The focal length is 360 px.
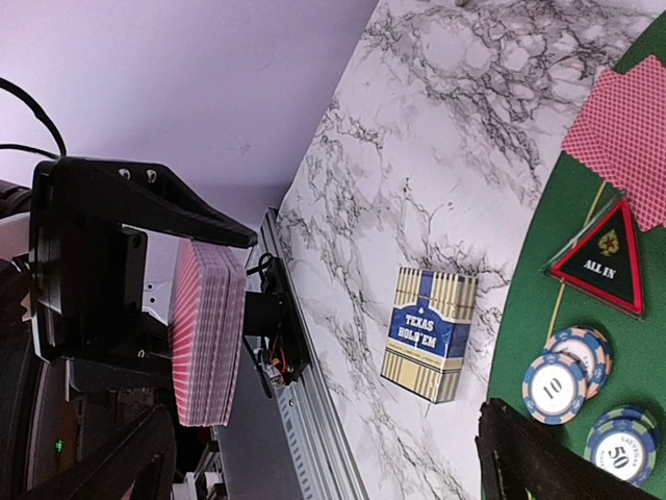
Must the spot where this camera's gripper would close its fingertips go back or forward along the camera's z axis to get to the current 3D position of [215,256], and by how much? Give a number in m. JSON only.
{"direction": "forward", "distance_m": 0.023}

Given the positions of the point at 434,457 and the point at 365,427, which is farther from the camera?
the point at 365,427

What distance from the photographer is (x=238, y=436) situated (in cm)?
61.1

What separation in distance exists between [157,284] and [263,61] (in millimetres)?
349

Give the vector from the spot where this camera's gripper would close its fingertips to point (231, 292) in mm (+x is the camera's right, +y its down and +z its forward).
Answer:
(-30, -38, 14)

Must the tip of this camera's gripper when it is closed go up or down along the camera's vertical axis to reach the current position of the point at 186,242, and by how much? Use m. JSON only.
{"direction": "up", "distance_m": 0.054}

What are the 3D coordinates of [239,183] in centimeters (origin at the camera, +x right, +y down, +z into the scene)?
(-14.8, -11.1, 61.0)

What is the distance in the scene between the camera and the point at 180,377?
12.0cm

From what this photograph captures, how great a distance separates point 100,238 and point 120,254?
0.88 inches

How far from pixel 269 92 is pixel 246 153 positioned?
0.368 ft

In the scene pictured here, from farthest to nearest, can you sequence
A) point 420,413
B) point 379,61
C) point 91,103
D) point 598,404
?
point 91,103 > point 379,61 > point 420,413 > point 598,404

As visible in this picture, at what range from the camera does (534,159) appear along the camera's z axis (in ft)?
0.670

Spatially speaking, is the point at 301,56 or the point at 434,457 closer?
the point at 434,457

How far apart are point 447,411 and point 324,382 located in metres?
0.182

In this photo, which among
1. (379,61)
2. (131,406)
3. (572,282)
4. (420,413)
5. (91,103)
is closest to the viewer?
(572,282)

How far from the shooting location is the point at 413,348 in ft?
0.818

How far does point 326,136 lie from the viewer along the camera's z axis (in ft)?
1.607

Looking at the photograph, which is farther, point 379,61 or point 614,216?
point 379,61

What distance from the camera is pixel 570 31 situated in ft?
0.581

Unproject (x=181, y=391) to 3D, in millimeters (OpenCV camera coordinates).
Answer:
(-51, 51, 115)

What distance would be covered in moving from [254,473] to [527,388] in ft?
1.692

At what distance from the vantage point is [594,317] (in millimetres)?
153

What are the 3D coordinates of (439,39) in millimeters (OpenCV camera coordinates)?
(114, -207, 303)

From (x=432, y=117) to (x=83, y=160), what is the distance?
0.279 m

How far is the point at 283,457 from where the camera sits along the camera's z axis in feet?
1.437

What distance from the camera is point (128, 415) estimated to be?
2711mm

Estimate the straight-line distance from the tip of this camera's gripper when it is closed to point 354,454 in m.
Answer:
0.266
